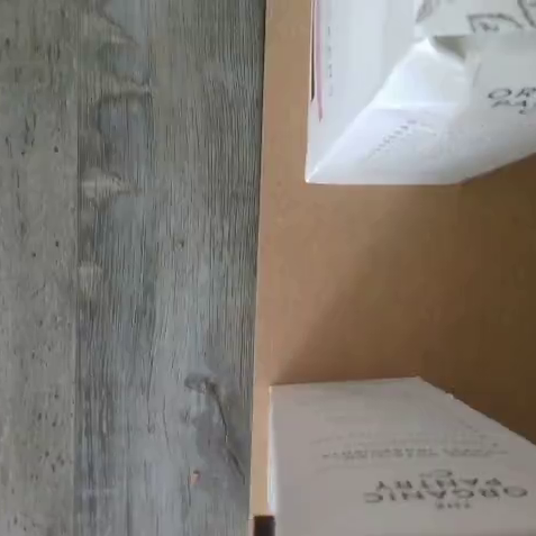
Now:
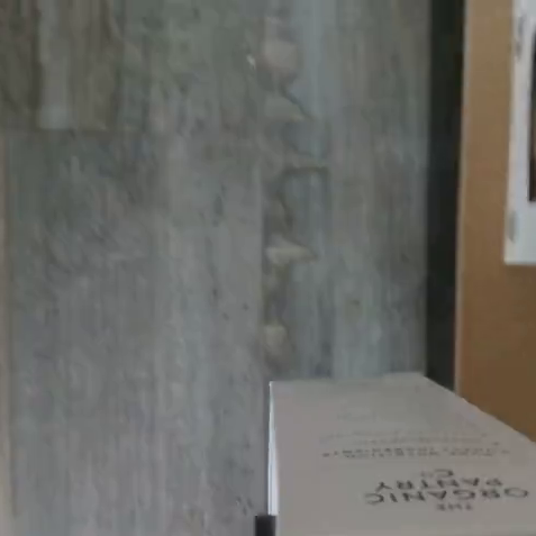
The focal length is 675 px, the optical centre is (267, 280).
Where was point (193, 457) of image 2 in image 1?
out of view
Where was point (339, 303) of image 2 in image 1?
[163, 242]
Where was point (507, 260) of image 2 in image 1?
[307, 179]
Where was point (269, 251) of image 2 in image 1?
[84, 183]
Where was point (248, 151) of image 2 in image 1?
[62, 73]
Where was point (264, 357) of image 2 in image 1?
[78, 300]
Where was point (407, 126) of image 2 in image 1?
[236, 52]
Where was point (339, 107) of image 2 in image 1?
[162, 29]
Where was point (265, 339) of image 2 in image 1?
[79, 280]
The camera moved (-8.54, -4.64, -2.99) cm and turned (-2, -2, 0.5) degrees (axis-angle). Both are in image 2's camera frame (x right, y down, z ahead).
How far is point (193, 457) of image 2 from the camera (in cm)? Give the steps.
Match in image 1: out of view, so can't triangulate
Depth ≈ 39.2 cm
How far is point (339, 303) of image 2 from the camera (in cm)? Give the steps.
Match in image 1: (163, 242)
Lens distortion: small
Without the rotation = (163, 242) rotated by (2, 2, -0.5) degrees = (186, 219)
Parallax in x = 186 − 339 = -153 px
Pixels from centre = 186 − 267 = -81 px
Depth = (focal length × move right − pixels from centre × move ahead) / parallax = (675 × (-8.54) − (-81) × (-2.99)) / (-153) = (-5764.5 − 242.19) / (-153) = -6006.69 / (-153) = 39.3 cm
